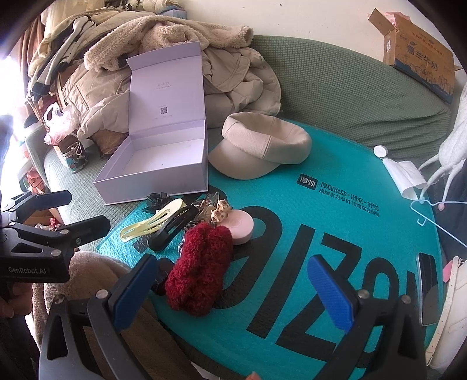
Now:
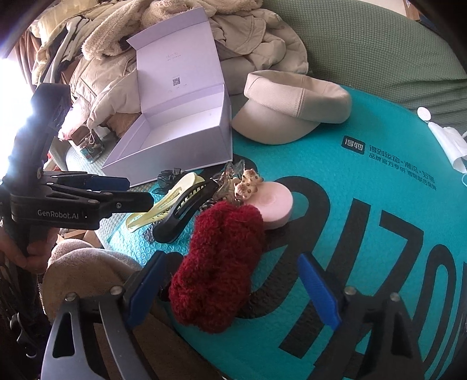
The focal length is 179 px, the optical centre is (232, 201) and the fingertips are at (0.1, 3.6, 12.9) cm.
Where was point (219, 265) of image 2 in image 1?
[204, 264]
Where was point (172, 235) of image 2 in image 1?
[162, 245]
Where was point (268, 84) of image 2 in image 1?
[242, 129]
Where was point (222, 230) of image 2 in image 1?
[206, 241]
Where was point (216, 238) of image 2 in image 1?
[201, 246]
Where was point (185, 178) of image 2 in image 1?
[173, 202]
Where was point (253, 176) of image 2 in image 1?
[225, 205]
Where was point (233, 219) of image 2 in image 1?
[213, 234]
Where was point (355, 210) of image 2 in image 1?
[301, 232]
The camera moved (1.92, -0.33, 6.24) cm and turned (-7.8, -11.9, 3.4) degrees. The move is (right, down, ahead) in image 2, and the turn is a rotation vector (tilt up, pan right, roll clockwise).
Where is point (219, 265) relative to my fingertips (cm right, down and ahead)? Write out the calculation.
In image 1: (204, 264)
Lens distortion: small
With the camera's turn undone = (204, 264) rotated by (7.8, 11.9, -3.4) degrees = (245, 238)
Disparity in y = 238 - 265 = -27 px
Pixels from centre = 238 - 201 = 37 px
Depth = (focal length * move down - pixels from centre * move ahead) / disparity = (179 * (-0.33) - 37 * 6.24) / (-27) = (-59.07 - 230.88) / (-27) = -289.95 / (-27) = 10.7 cm
Right of the camera ≈ -0.8 cm
Down from the camera ≈ 4.0 cm
From the fingertips = (right, down, depth) - fingertips = (-0.8, 4.0, 10.7) - (0.1, 3.6, 12.9) = (-0.9, 0.4, -2.2) cm
Between the fingers? yes
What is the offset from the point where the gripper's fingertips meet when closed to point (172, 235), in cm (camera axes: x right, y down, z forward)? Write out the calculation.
In image 1: (162, 245)
Lens distortion: too large to triangulate
Estimated depth ≈ 16.4 cm
Right of the camera ≈ -5.8 cm
Down from the camera ≈ 3.3 cm
From the fingertips = (right, down, depth) - fingertips = (-5.8, 3.3, 16.4) - (0.1, 3.6, 12.9) = (-5.9, -0.3, 3.5) cm
Between the fingers? no
